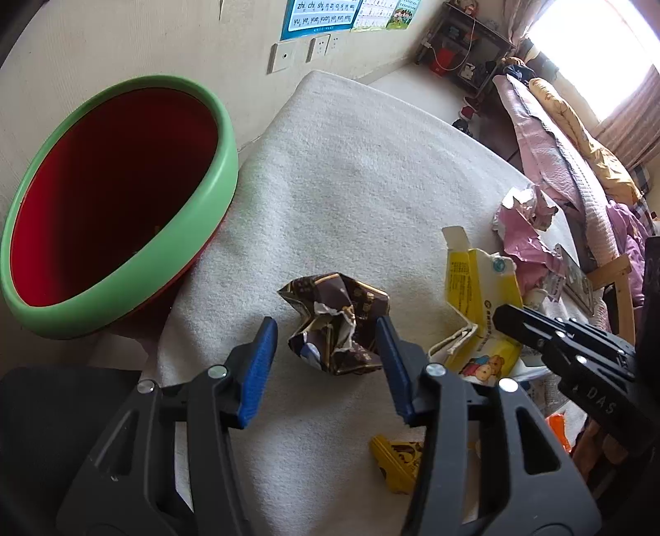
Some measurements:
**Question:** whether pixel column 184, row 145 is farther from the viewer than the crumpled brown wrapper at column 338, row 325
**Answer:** Yes

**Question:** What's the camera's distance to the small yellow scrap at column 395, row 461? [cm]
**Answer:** 10.4 cm

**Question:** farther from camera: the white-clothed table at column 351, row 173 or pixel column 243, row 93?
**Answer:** Pixel column 243, row 93

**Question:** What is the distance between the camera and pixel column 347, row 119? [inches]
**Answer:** 9.2 in

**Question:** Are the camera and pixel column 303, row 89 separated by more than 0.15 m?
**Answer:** Yes

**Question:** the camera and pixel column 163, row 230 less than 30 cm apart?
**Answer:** Yes

